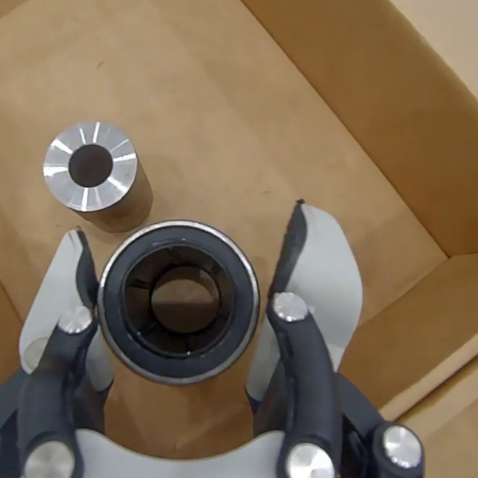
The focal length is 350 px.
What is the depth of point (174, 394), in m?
0.164
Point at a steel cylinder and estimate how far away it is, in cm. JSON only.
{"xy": [91, 169], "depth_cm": 13.7}
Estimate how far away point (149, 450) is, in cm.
15.9
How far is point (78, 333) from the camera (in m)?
0.085
